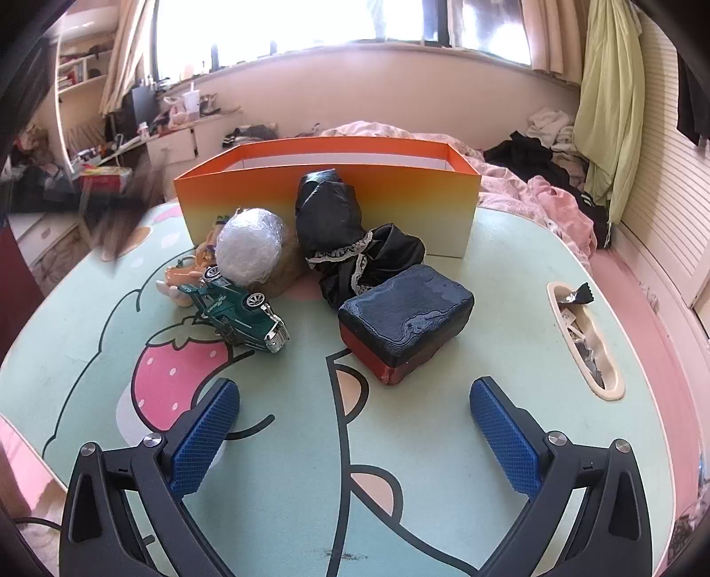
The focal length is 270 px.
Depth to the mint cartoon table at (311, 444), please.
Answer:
Roughly 98 mm from the viewpoint.
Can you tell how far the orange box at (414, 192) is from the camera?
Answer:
Estimated at 164 mm.
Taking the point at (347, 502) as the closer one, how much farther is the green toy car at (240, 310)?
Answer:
The green toy car at (240, 310) is farther by 40 mm.
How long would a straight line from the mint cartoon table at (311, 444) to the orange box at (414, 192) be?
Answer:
Just about 155 mm.
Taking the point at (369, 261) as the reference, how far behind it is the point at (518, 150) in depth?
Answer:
The point at (518, 150) is 721 mm farther back.
